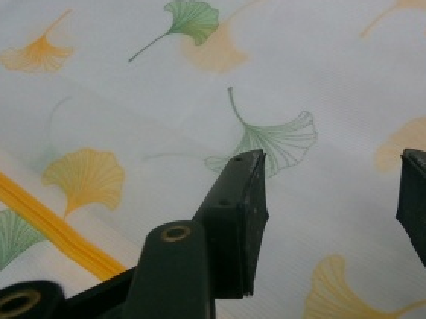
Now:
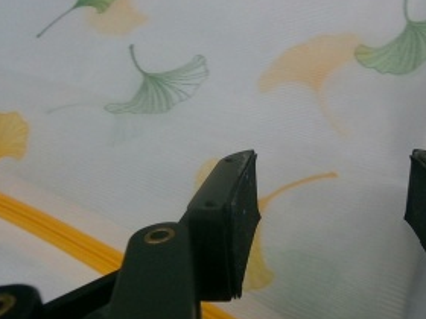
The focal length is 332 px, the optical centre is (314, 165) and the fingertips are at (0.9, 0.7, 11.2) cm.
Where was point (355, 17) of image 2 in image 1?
out of view
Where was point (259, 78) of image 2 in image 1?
[375, 152]
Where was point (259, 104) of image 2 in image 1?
[377, 185]
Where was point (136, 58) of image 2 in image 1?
[235, 104]
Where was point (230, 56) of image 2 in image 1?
[342, 120]
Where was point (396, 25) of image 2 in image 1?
out of view
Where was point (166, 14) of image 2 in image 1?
[269, 57]
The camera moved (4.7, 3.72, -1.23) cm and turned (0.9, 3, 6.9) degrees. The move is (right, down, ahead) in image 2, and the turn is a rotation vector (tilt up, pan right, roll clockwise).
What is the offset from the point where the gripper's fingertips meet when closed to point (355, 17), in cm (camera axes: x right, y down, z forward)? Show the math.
Match in image 1: out of view, so can't triangulate
Depth: about 16.6 cm
Right of the camera = (x - centre x) * depth / focal length = (355 - 314) * 16.6 / 332 = 2.1 cm
Down from the camera = (y - centre y) * depth / focal length = (17 - 165) * 16.6 / 332 = -7.4 cm
Offset = (right, down, depth) - fingertips = (2.1, -7.4, 16.6) - (0.9, 0.7, 11.2) = (1.2, -8.1, 5.4) cm
Between the fingers? no
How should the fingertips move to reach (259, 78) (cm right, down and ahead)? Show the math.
Match in image 1: (375, 152)
Lens distortion: small
Corrected for the turn = (375, 152) rotated by (-0.9, -3, -6.9) degrees = (356, 151)
Shift in x = 356 - 259 = 97 px
Pixels from centre = 356 - 314 = 42 px
Depth = (focal length * move right - pixels from centre * move ahead) / shift = (332 * 4.7 - 42 * (-1.23)) / 97 = (1560.4 - (-51.66)) / 97 = 1612.06 / 97 = 16.6 cm
Right of the camera = (x - centre x) * depth / focal length = (259 - 314) * 16.6 / 332 = -2.8 cm
Down from the camera = (y - centre y) * depth / focal length = (78 - 165) * 16.6 / 332 = -4.4 cm
Offset = (right, down, depth) - fingertips = (-2.8, -4.4, 16.6) - (0.9, 0.7, 11.2) = (-3.7, -5.1, 5.4) cm
Between the fingers? no
